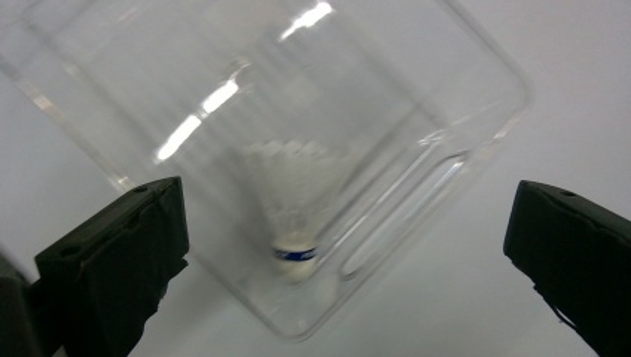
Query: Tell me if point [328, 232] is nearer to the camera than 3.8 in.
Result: No.
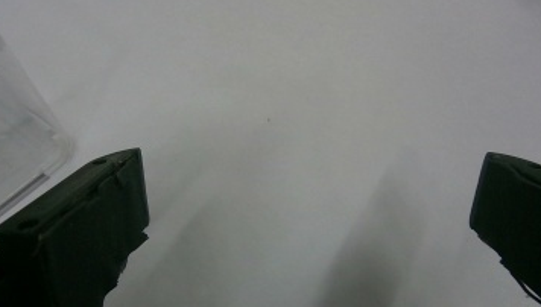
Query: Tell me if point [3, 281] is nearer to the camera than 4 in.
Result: Yes.
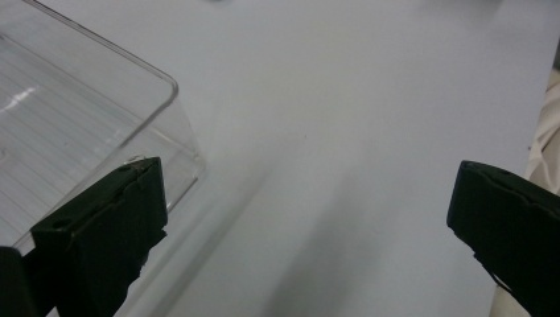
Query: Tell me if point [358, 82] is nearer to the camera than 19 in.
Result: Yes.
